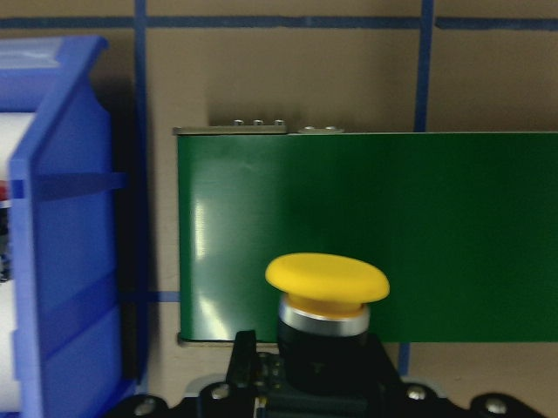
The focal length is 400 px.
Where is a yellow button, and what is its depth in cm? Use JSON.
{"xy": [330, 285], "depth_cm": 15.1}
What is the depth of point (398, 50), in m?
0.338
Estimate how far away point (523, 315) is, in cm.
29.4
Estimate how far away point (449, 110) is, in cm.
34.2
